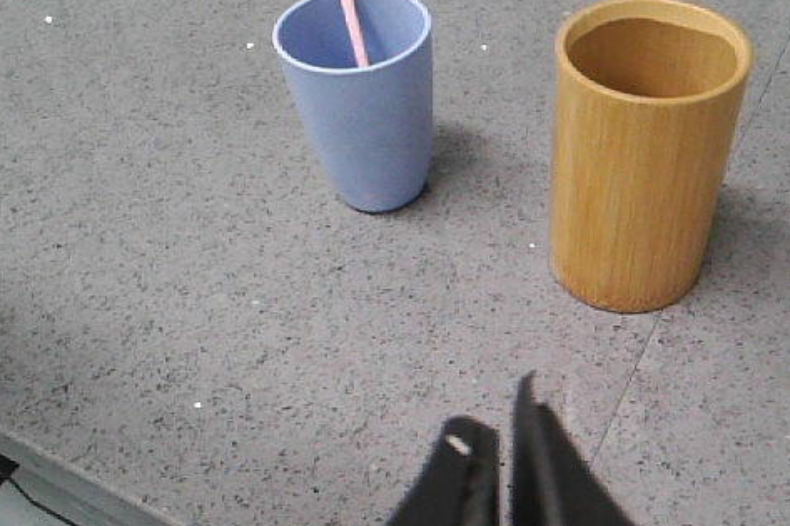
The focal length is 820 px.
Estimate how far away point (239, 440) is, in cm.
37.4
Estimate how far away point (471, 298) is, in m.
0.43
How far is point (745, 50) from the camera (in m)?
0.34
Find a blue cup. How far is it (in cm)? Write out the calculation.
Location: (366, 117)
Opposite edges: (294, 100), (431, 98)
Apparent span = √((431 - 294)² + (100 - 98)²) = 137 px
True span ≈ 6.9 cm
Distance from the camera = focal length · true span / apparent span = 820 · 6.9 / 137 = 41.3 cm
